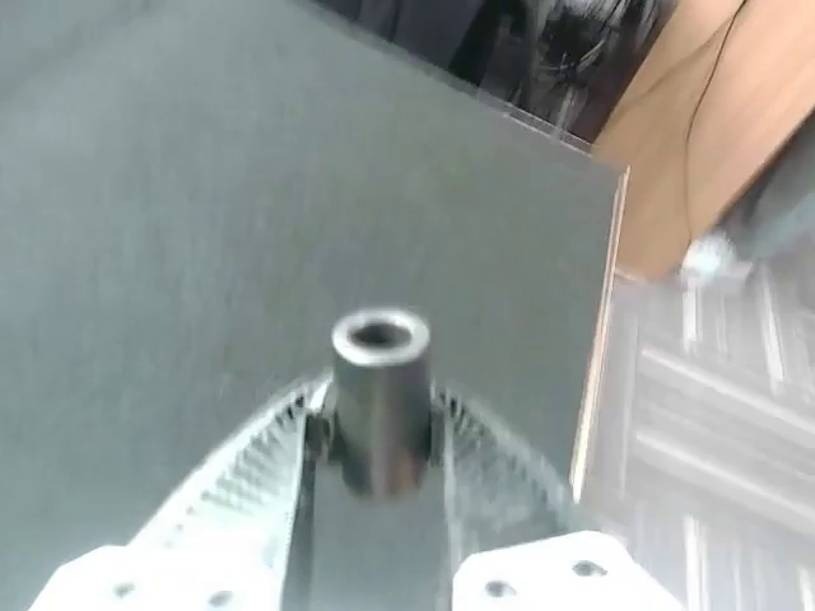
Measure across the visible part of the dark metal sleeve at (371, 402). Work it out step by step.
True size ≈ 1.9 cm
Edge pixels: (336, 402), (430, 404)
Size in pixels = sqrt((430 - 336)^2 + (404 - 402)^2) = 94 px
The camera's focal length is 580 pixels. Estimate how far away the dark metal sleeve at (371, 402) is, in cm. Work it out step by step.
Distance = focal length * true size / size in pixels = 580 * 1.9 / 94 = 11.7 cm
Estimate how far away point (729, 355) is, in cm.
146.5
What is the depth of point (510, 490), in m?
0.097
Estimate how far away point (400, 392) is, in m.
0.112
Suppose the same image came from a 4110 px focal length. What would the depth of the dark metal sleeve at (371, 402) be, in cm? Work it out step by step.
Distance = focal length * true size / size in pixels = 4110 * 1.9 / 94 = 83.1 cm
